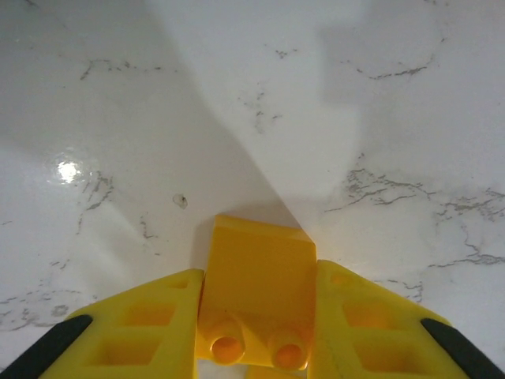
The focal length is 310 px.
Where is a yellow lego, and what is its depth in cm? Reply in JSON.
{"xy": [256, 253], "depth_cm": 8.9}
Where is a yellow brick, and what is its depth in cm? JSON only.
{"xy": [260, 268], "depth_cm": 8.6}
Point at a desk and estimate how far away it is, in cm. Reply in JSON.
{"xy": [355, 95], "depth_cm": 9.9}
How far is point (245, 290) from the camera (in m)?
0.082
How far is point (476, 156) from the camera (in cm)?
10.6
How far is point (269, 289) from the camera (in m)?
0.083
